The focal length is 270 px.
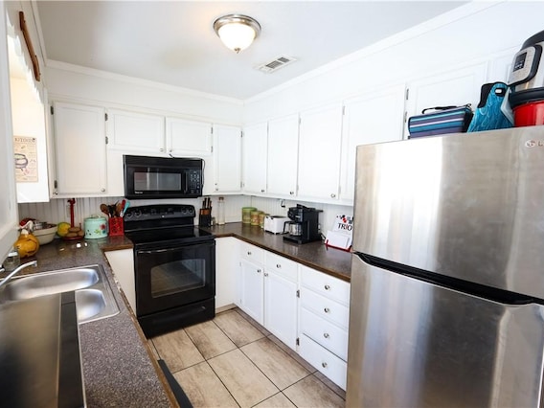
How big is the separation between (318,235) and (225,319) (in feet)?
4.39

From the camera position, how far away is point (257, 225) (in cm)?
335

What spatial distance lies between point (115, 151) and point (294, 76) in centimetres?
183

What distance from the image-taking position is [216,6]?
1523mm

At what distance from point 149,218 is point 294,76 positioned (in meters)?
2.04

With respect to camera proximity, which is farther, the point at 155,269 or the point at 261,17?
the point at 155,269

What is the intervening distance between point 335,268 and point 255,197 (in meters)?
1.94

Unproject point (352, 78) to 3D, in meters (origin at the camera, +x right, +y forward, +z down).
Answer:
(0.63, 2.13, -0.98)

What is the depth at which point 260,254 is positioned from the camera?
2.61 m

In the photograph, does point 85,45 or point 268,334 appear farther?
point 268,334

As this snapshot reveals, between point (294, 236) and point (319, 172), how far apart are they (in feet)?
2.17

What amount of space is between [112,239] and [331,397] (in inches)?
87.4

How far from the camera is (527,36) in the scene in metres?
1.35

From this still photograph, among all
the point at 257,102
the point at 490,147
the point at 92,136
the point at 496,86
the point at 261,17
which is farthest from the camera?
the point at 257,102

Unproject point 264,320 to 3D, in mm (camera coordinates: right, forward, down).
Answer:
(-70, 2620, 1115)

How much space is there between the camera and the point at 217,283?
115 inches

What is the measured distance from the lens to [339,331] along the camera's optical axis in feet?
6.12

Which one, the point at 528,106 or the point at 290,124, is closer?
the point at 528,106

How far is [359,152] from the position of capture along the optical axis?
145cm

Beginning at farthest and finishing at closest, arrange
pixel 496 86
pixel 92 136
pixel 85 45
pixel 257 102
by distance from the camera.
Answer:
pixel 257 102
pixel 92 136
pixel 85 45
pixel 496 86

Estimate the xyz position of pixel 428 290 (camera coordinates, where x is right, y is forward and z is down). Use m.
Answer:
(0.67, 1.19, 0.37)

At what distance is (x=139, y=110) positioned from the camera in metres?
2.66

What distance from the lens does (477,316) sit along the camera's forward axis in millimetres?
1061
